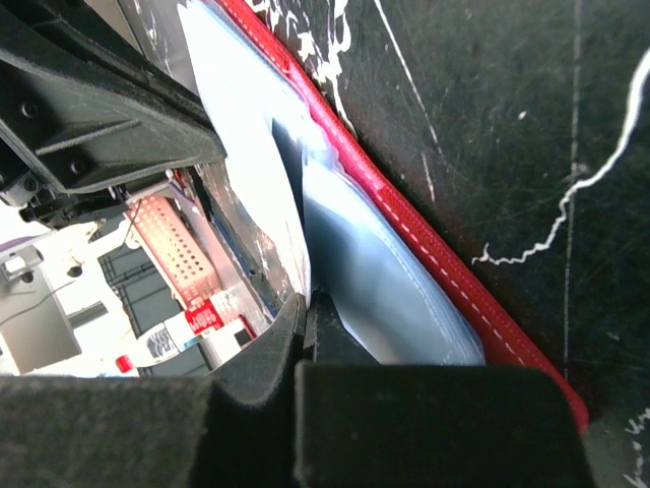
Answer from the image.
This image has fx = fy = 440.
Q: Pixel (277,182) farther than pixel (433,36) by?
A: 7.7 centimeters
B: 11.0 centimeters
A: A: 7.7 centimeters
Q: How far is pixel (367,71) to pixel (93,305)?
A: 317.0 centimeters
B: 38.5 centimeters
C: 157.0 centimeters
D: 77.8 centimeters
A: A: 317.0 centimeters
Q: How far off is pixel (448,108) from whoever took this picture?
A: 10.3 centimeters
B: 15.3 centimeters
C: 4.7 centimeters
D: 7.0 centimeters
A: D: 7.0 centimeters
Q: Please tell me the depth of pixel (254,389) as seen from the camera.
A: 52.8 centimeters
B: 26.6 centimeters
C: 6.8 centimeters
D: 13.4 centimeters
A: C: 6.8 centimeters
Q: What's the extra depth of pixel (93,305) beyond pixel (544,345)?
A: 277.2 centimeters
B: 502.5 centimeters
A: A: 277.2 centimeters
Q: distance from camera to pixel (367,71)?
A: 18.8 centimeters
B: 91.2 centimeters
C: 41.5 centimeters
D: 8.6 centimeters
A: D: 8.6 centimeters
